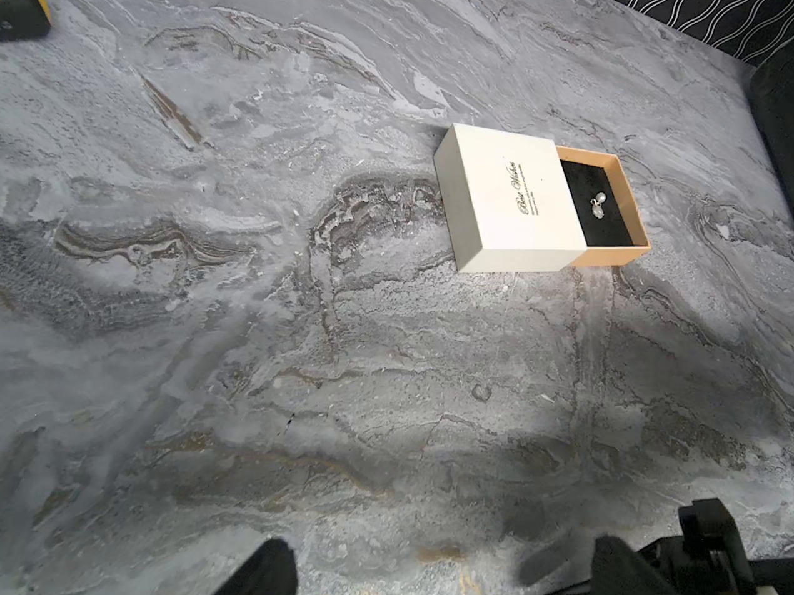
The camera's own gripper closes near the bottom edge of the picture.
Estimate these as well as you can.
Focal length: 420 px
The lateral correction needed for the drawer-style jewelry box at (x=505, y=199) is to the right.
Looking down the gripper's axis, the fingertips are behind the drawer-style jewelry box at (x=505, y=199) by 9.2 in.
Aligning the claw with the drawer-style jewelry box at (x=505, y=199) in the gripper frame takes 1.6 in to the right and 1.2 in up.
